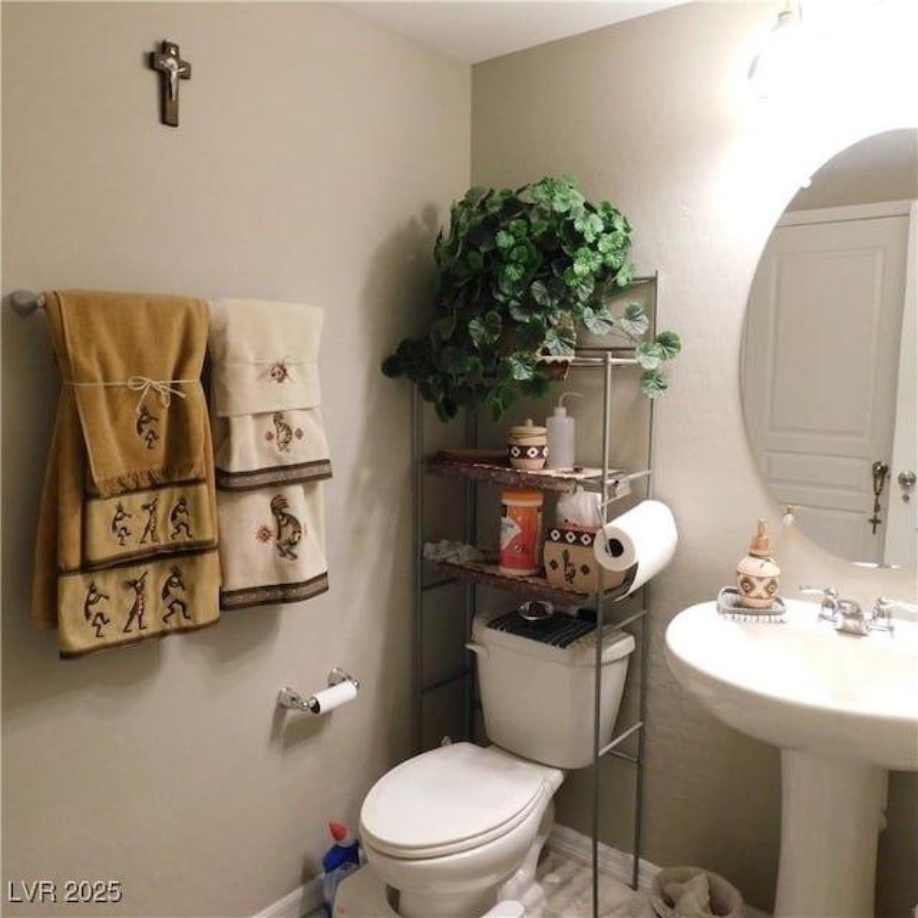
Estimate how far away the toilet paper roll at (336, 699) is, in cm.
195.8
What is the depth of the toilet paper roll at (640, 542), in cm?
177.6
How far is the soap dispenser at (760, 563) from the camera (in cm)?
175.3
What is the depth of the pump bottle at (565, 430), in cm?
207.9
